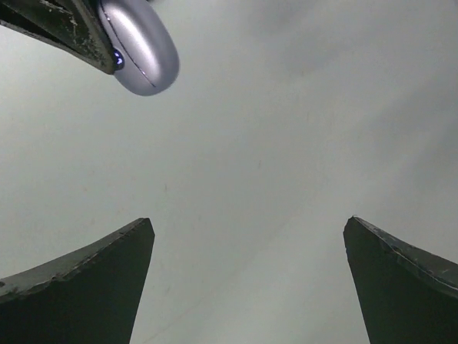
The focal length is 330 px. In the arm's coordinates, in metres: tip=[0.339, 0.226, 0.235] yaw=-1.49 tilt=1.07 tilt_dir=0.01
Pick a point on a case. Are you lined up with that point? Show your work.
Case: pixel (140, 50)
Spot straight below the gripper: (225, 237)
Offset right in the image ≈ -0.062 m
Offset up in the image ≈ 0.109 m
Image right, in the arm's axes = (cos(yaw), sin(yaw)) = (cos(-1.49), sin(-1.49)) = (0.081, -0.997)
Image up, in the arm's axes = (-sin(yaw), cos(yaw)) = (0.997, 0.081)
Move = offset right × image right + offset up × image up = -0.062 × (0.081, -0.997) + 0.109 × (0.997, 0.081) = (0.104, 0.071) m
Target = tip + move = (0.339, 0.226) + (0.104, 0.071) = (0.443, 0.297) m
Length of the move = √(0.104² + 0.071²) = 0.126 m
Lined up (within 0.02 m)? 0.126 ≥ 0.02, so no
